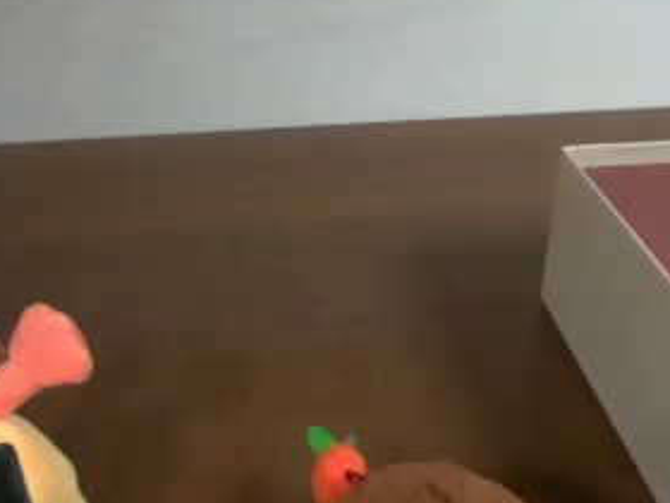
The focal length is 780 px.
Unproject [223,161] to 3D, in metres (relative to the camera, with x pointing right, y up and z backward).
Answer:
(-0.080, 0.066, -0.578)

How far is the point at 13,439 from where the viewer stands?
0.267m

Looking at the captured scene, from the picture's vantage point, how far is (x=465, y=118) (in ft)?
2.108

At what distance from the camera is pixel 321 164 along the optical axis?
0.572 metres

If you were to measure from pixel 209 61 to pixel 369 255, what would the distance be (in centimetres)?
22.7

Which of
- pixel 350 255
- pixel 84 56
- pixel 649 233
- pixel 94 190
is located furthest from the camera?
pixel 84 56

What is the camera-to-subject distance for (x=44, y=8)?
0.564m

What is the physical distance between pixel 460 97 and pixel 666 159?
0.273 m

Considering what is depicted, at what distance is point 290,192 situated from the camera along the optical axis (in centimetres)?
53.6

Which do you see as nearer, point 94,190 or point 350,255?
point 350,255

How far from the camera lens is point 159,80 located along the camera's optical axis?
1.967 feet

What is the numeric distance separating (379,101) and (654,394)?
387 mm

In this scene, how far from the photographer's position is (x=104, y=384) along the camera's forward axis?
1.247ft

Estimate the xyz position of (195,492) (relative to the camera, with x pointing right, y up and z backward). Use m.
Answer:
(-0.055, -0.096, -0.323)

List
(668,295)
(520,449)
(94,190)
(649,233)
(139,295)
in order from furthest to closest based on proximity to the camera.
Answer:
(94,190)
(139,295)
(649,233)
(520,449)
(668,295)

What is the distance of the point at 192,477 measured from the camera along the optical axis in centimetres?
33.0

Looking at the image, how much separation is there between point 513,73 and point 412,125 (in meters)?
0.095

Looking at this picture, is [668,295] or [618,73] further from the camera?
[618,73]

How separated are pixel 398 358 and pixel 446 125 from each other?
293mm

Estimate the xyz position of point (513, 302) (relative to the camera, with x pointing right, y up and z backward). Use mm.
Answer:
(98, -28, -422)

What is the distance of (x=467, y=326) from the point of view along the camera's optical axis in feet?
1.336

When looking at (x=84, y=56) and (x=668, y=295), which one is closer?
(x=668, y=295)

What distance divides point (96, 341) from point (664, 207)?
0.300 meters
